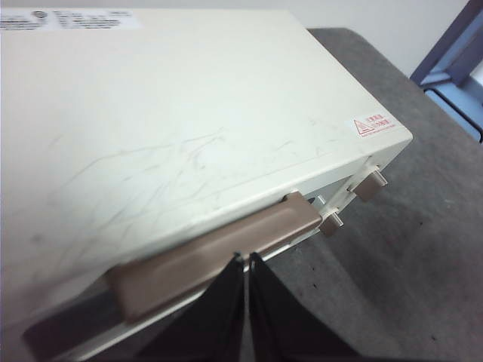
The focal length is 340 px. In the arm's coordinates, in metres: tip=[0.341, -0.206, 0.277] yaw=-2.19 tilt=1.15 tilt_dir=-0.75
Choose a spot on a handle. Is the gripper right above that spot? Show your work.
Handle: pixel (204, 261)
Going straight down, the gripper lands at: (222, 298)
Error right in the image ~ -0.009 m
Error up in the image ~ 0.026 m
Image right, in the arm's axes = (cos(yaw), sin(yaw)) = (cos(-2.19), sin(-2.19)) = (-0.580, -0.814)
Image up, in the arm's axes = (-sin(yaw), cos(yaw)) = (0.814, -0.580)
Move = error right * image right + error up * image up = -0.009 * (-0.580, -0.814) + 0.026 * (0.814, -0.580) = (0.026, -0.008) m
Target = tip + move = (0.341, -0.206) + (0.026, -0.008) = (0.367, -0.214) m
Length of the move = sqrt(0.026**2 + (-0.008)**2) = 0.027 m
Lined up (within 0.02 m)? 0.027 >= 0.02, so no
